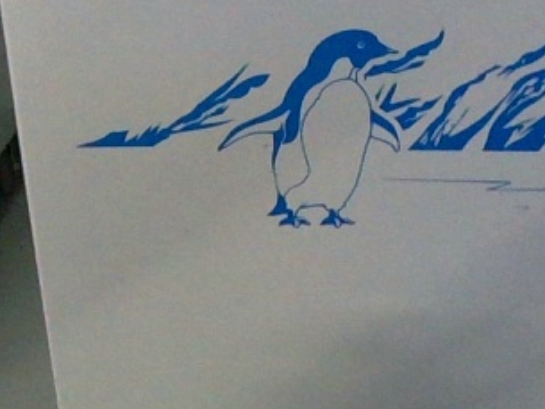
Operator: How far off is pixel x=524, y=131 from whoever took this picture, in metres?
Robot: 0.384 metres
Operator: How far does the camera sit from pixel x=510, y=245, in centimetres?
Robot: 42.4 centimetres
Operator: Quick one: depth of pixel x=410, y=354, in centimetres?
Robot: 46.9 centimetres
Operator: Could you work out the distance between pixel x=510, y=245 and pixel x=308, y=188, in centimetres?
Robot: 12.5 centimetres
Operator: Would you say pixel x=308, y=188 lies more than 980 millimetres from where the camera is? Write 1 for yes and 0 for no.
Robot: 0
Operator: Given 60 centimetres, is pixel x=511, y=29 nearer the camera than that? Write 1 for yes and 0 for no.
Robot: 1
